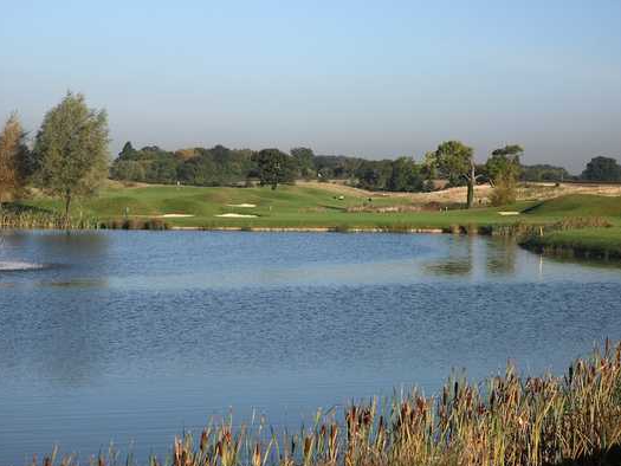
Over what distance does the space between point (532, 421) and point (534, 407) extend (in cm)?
21

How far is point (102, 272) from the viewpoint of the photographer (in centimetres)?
4554

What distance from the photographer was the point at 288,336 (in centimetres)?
2649

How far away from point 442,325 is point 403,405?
1697cm

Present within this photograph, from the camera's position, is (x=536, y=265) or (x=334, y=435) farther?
(x=536, y=265)

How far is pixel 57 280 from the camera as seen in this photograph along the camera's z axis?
137 feet

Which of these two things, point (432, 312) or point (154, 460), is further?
point (432, 312)

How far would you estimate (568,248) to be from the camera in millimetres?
60302

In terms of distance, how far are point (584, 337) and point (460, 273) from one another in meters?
19.8

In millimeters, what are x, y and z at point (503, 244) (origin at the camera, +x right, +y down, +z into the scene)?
(13326, 778, 68181)

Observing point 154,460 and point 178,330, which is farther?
point 178,330

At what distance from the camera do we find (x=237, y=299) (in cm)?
3514

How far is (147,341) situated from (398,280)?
19.1 m

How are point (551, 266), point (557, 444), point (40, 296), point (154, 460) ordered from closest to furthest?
point (154, 460), point (557, 444), point (40, 296), point (551, 266)

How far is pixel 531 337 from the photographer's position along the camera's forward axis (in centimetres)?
2653

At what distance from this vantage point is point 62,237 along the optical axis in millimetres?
70977

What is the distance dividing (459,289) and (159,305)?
42.0 ft

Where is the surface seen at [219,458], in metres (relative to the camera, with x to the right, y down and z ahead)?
(-1.17, 2.89, 12.74)

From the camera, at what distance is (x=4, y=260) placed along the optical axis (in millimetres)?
51328

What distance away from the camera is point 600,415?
44.1 feet

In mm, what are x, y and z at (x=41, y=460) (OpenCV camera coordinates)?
(-3877, 3289, 14419)

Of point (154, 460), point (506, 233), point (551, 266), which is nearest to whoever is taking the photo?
point (154, 460)

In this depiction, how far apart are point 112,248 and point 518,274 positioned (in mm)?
25867
